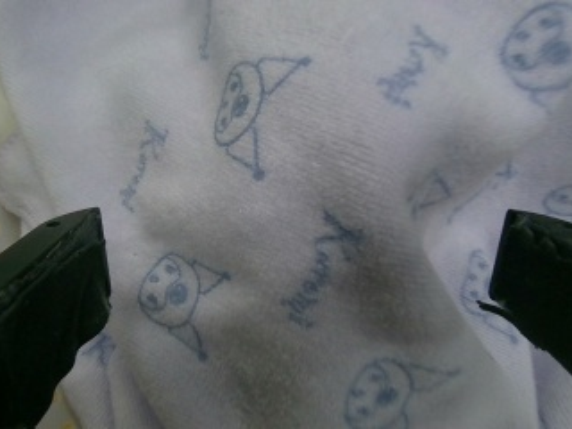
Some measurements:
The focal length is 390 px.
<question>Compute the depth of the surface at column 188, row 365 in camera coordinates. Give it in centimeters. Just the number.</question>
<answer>10.0</answer>
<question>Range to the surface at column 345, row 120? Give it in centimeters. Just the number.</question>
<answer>8.1</answer>
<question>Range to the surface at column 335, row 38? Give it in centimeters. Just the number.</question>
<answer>8.7</answer>
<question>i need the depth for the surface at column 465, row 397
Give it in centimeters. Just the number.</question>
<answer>10.1</answer>
